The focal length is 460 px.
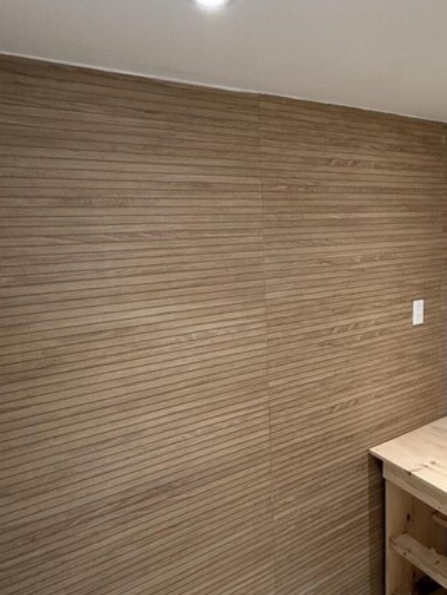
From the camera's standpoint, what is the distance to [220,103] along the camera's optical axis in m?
1.58

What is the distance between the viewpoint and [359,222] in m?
1.92

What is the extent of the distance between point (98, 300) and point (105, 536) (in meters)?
0.74

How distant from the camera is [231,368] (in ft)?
5.56

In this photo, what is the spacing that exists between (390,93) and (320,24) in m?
0.73

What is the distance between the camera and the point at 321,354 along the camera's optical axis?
1890 millimetres

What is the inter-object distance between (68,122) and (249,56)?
545mm

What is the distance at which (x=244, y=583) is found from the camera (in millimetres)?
1815

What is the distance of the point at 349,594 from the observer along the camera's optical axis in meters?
2.12

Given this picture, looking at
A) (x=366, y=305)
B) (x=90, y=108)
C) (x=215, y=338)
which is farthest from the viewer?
(x=366, y=305)

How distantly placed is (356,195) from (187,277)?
0.84 meters

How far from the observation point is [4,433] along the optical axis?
139 cm

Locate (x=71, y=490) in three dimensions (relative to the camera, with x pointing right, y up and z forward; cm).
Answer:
(-43, -57, 149)

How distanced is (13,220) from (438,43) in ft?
4.04

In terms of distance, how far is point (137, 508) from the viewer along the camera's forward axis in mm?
1585

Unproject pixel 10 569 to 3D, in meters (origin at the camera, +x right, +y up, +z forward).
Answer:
(-0.58, -0.76, 1.44)

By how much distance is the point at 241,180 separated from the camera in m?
1.64

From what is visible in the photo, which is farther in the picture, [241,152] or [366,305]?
[366,305]

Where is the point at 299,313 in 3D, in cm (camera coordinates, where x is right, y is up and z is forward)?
(32, -6, 182)

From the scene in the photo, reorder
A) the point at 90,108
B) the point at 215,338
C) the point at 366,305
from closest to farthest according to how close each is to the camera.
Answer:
the point at 90,108
the point at 215,338
the point at 366,305

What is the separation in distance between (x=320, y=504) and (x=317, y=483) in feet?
0.33

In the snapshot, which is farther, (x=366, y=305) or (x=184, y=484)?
(x=366, y=305)
